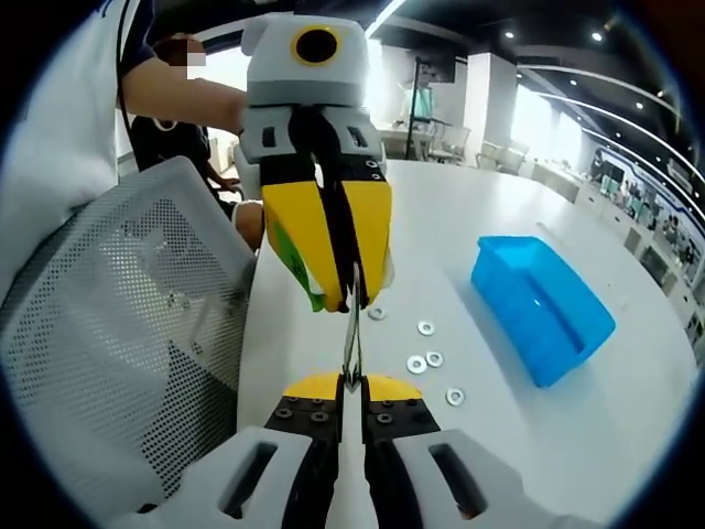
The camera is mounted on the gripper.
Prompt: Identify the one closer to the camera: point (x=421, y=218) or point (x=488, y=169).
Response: point (x=421, y=218)

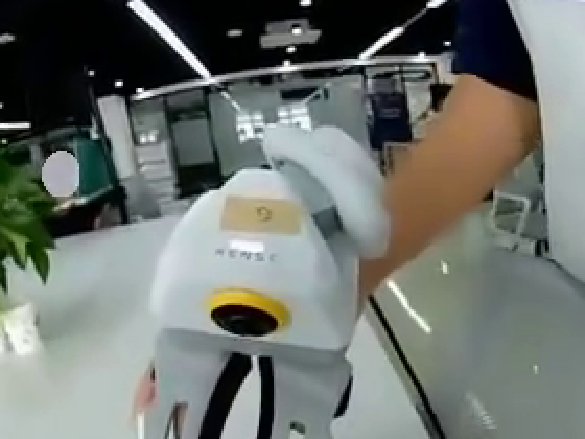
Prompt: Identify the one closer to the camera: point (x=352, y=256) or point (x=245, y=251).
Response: point (x=245, y=251)

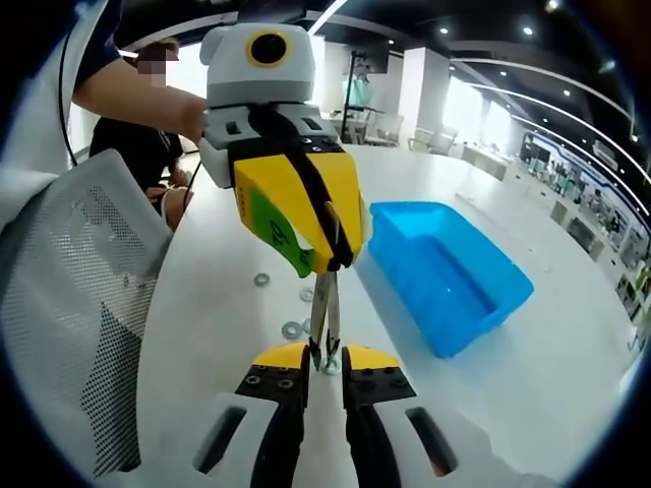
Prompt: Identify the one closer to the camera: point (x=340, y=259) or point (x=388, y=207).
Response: point (x=340, y=259)

